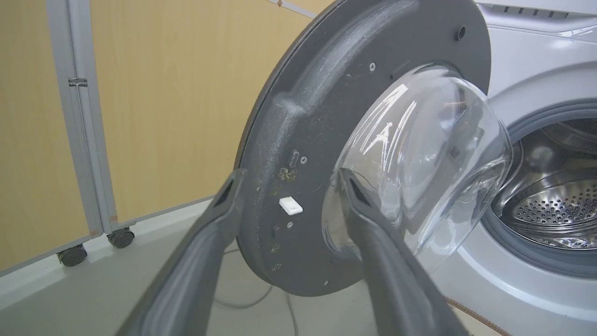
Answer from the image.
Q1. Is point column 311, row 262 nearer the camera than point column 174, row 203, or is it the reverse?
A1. Point column 311, row 262

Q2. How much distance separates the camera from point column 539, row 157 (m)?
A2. ~0.662 meters

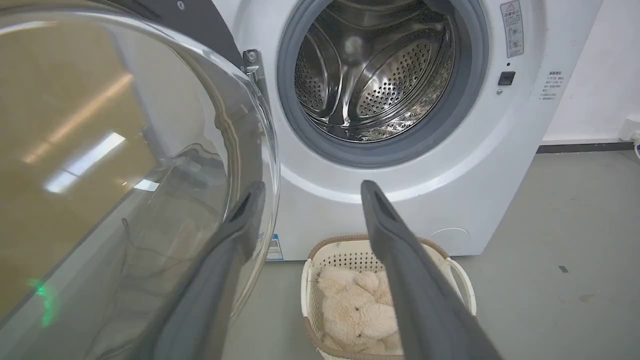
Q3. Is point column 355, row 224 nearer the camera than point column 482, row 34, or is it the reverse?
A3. Point column 482, row 34

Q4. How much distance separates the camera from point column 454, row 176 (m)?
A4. ~0.481 meters

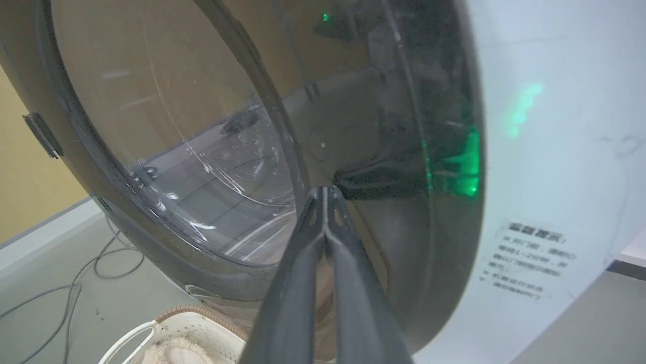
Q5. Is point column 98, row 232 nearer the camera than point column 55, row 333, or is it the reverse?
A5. Point column 55, row 333

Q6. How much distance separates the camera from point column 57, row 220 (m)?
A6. ~0.782 meters

